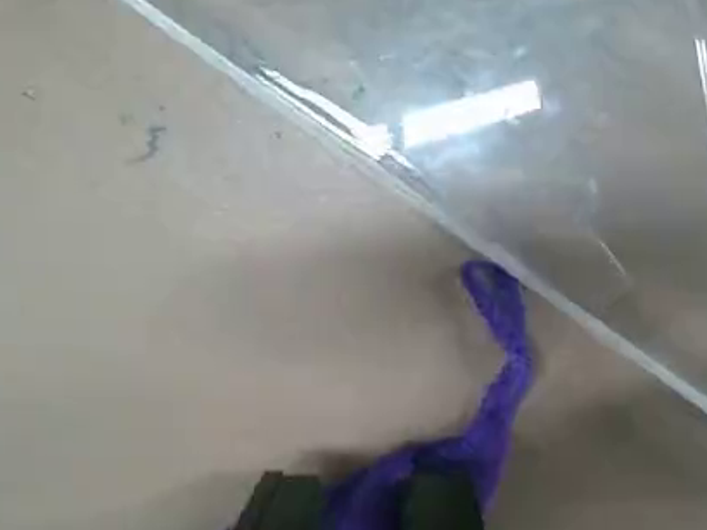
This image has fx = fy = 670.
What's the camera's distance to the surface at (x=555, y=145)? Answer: 0.167 meters
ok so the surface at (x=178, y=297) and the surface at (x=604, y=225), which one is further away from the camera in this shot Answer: the surface at (x=178, y=297)
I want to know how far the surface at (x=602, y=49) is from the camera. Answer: 0.163 meters
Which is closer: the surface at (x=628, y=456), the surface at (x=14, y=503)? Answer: the surface at (x=628, y=456)
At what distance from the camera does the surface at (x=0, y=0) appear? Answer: 0.193 meters
